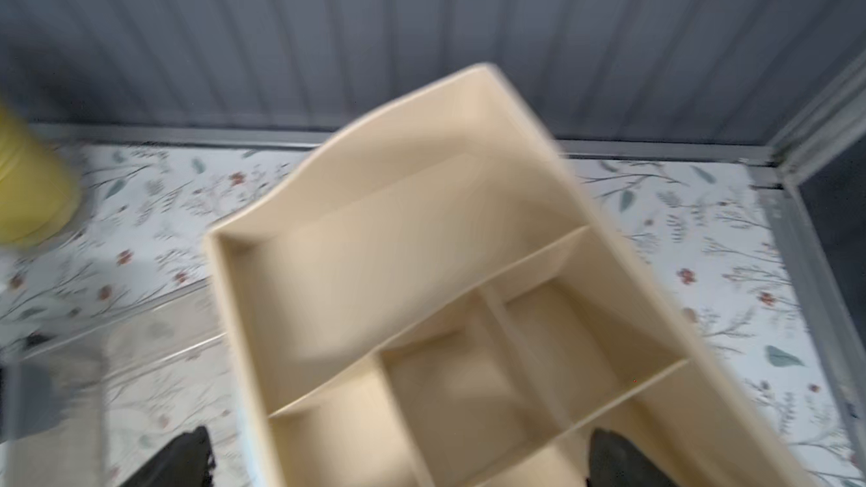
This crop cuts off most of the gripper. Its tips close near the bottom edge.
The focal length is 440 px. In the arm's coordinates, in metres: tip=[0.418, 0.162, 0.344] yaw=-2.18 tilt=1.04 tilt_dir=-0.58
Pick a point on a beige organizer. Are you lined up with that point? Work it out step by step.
Beige organizer: pixel (451, 322)
Where the gripper would land if lowered straight down: (416, 484)
Gap right in the image ≈ 0.016 m
Gap up in the image ≈ 0.059 m
Image right, in the arm's axes = (cos(yaw), sin(yaw)) = (cos(-2.18), sin(-2.18)) = (-0.572, -0.820)
Image up, in the arm's axes = (-sin(yaw), cos(yaw)) = (0.820, -0.572)
Move = gap right × image right + gap up × image up = 0.016 × (-0.572, -0.820) + 0.059 × (0.820, -0.572) = (0.039, -0.047) m
New position = tip + move = (0.418, 0.162) + (0.039, -0.047) = (0.457, 0.115) m
Distance to move = √(0.039² + (-0.047)²) = 0.061 m
Lined up (within 0.02 m)? 0.061 ≥ 0.02, so no
